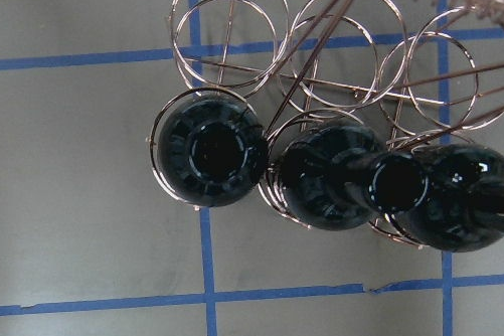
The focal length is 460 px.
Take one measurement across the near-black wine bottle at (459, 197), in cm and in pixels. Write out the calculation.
True size ≈ 6.8 cm
Endpoints: (459, 144), (459, 250)
Size in pixels = 250 − 144 = 106 px
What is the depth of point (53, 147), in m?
0.45
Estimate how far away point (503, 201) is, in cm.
24.1
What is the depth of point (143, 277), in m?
0.46
